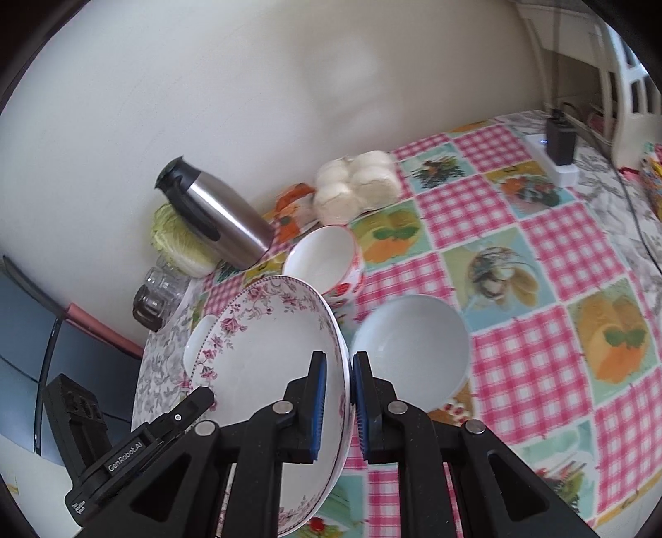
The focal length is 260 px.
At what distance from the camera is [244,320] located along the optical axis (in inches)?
8.07

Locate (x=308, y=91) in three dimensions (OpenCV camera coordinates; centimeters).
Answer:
(-5.6, -40.8, 39.8)

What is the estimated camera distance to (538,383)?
177mm

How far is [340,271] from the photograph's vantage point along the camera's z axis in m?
0.37

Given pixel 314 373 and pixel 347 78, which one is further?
pixel 347 78

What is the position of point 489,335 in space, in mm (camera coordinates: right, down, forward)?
(162, 46, 229)

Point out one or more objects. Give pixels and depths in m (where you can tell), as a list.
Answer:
- power strip (566, 175)
- pink-checked oilcloth (488, 215): 0.292 m
- bare cream wall (207, 83)
- white openwork cabinet (629, 79)

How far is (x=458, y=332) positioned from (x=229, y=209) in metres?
0.43

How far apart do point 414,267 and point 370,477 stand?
25.8cm

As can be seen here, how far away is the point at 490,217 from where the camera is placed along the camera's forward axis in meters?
0.29

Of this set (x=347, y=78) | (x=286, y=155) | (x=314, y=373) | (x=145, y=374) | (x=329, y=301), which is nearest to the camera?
(x=314, y=373)

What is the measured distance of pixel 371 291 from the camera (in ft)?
1.10

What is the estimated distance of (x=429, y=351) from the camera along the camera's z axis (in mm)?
232

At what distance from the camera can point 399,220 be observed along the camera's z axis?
368 millimetres

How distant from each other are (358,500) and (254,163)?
25.82 inches

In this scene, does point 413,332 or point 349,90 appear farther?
point 349,90

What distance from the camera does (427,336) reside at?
0.777ft

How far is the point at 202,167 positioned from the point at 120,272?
0.67 meters
